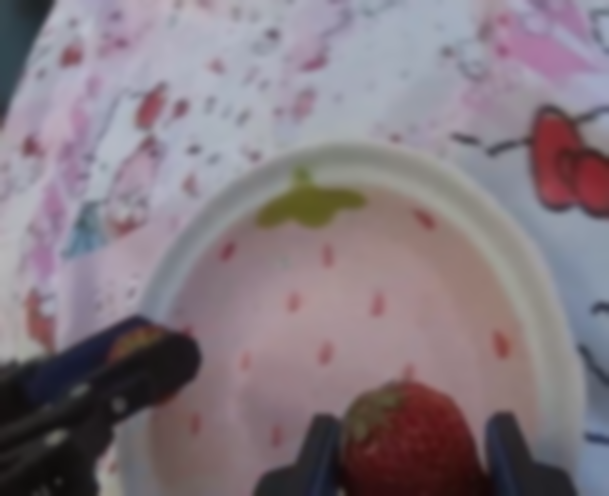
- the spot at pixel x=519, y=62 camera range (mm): 144
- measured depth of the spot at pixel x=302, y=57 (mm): 231
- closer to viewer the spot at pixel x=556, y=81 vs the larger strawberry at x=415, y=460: larger strawberry at x=415, y=460
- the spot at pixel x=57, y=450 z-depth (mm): 105
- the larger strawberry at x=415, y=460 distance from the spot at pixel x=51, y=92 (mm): 427
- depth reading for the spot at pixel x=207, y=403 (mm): 213
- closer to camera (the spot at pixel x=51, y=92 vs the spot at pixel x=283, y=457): spot at pixel x=283, y=457
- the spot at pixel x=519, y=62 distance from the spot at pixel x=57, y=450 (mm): 176
